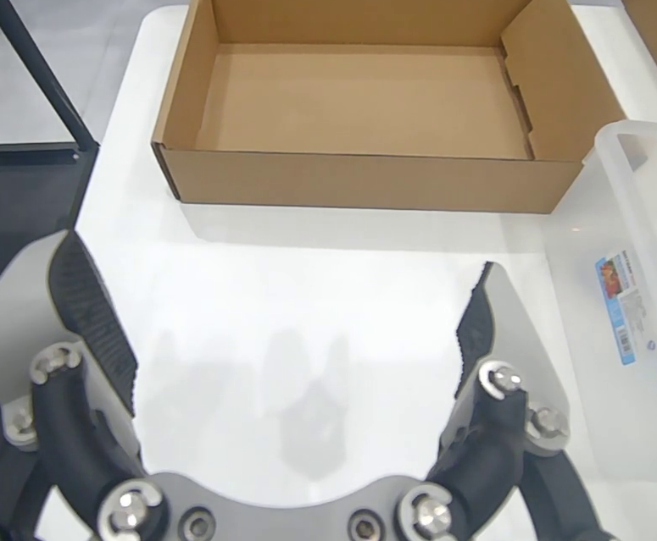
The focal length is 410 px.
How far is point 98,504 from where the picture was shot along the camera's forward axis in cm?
6.4

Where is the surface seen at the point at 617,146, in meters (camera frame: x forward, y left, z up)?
(0.244, -0.163, 0.070)

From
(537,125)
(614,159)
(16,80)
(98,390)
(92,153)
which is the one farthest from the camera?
(16,80)

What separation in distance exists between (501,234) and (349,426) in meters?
0.179

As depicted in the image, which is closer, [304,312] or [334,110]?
[304,312]

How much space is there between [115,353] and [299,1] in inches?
14.98

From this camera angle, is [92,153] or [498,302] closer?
[498,302]

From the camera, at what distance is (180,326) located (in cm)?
26.6

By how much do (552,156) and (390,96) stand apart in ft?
0.467

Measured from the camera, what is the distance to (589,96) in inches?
12.37

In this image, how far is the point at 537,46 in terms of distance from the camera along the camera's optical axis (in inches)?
14.48

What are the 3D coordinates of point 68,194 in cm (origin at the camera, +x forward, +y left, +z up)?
(52.4, 37.1, 10.9)

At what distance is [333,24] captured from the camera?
1.260 feet

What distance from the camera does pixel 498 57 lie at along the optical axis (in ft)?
1.358

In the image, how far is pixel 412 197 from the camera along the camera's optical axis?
0.306 meters

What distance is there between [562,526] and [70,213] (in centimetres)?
60.3

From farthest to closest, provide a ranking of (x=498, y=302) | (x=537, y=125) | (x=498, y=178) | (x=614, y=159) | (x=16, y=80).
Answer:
1. (x=16, y=80)
2. (x=537, y=125)
3. (x=498, y=178)
4. (x=614, y=159)
5. (x=498, y=302)

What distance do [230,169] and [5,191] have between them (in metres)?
0.482

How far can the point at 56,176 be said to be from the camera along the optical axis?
1.763 feet

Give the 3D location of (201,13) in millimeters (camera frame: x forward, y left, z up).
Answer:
(321, 107, 221)

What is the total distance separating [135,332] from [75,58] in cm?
138.2

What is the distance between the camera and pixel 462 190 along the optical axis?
29.8 centimetres

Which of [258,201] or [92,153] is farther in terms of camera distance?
[92,153]
